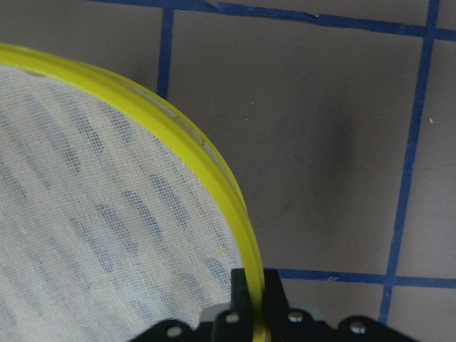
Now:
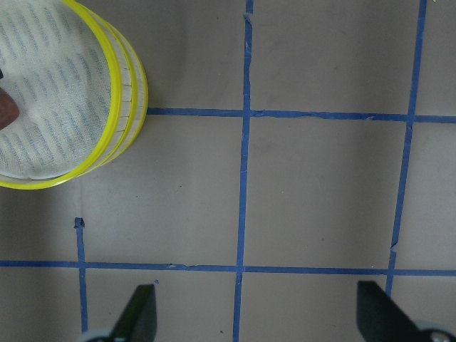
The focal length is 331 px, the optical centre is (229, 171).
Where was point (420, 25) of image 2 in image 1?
[409, 154]
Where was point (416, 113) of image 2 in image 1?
[397, 273]
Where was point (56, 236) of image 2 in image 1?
out of view
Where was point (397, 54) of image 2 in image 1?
[374, 192]
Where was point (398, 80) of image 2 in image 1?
[375, 228]
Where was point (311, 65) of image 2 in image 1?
[249, 201]
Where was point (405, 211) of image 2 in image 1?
out of view
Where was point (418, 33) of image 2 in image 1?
[406, 165]
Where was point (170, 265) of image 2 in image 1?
out of view
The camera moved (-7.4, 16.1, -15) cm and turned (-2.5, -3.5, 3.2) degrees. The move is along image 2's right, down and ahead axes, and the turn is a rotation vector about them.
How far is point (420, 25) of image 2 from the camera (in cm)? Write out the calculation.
Match in image 1: (409, 154)
Lens distortion: small
Corrected for the turn = (409, 154) rotated by (2.5, 3.5, -3.2) degrees = (435, 128)
Shift in y = 128 - 25 = 103 px
Pixels from centre = 128 - 171 = -43 px
Depth = (focal length * move down - pixels from centre * move ahead) / shift = (331 * 16.1 - (-43) * (-15)) / 103 = (5329.1 - 645) / 103 = 4684.1 / 103 = 45.5 cm
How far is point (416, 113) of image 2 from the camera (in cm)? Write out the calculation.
Match in image 1: (397, 273)
Lens distortion: small
Corrected for the turn = (397, 273) rotated by (2.5, 3.5, -3.2) degrees = (426, 250)
Shift in y = 250 - 113 = 137 px
Pixels from centre = 250 - 171 = 79 px
Depth = (focal length * move down - pixels from centre * move ahead) / shift = (331 * 16.1 - 79 * (-15)) / 137 = (5329.1 - (-1185)) / 137 = 6514.1 / 137 = 47.5 cm
